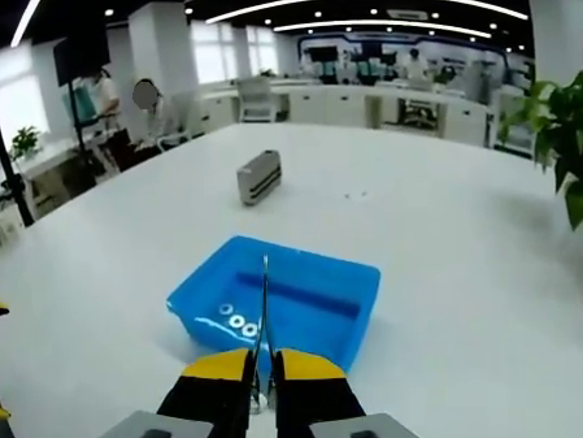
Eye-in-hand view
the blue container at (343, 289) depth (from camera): 27.3 centimeters
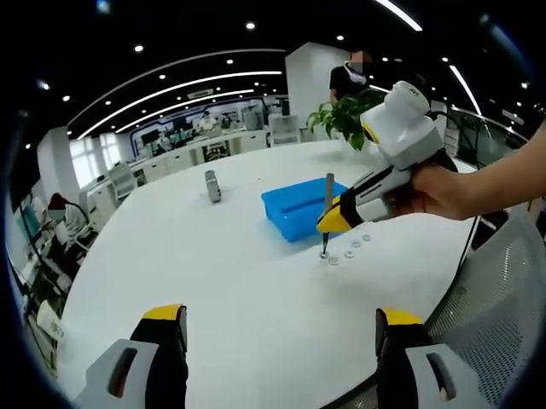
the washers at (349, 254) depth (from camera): 27.6 centimeters
